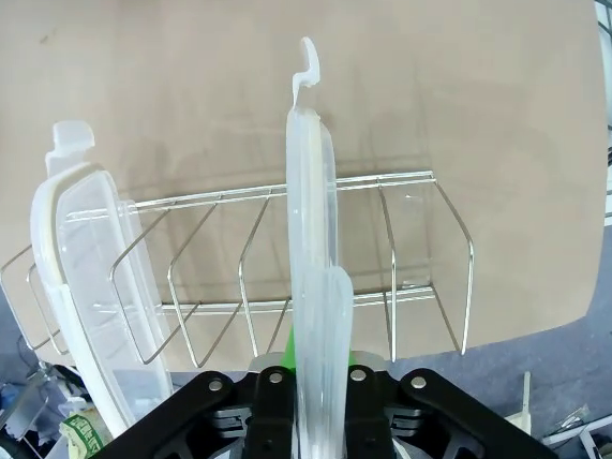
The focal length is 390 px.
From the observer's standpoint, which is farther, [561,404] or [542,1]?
[561,404]

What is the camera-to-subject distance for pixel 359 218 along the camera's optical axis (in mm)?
270

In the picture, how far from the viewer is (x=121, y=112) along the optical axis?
257 mm

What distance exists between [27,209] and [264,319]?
9.59 inches

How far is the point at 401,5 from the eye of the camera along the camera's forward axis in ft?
0.706

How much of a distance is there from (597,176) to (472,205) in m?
0.113

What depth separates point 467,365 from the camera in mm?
1346

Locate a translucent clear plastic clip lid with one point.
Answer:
[311, 242]

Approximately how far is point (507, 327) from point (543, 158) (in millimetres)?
146

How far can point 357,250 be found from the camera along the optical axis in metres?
0.280

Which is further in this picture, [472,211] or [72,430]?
[72,430]

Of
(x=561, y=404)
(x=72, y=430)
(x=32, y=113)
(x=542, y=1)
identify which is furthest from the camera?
(x=561, y=404)

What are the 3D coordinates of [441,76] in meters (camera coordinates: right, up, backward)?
(0.088, 0.099, -0.230)

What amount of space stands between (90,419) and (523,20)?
1.955 meters

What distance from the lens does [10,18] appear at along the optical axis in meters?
0.231

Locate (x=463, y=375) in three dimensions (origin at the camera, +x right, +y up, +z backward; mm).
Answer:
(616, -575, -1366)

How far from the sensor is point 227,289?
303 millimetres

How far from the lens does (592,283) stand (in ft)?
0.897
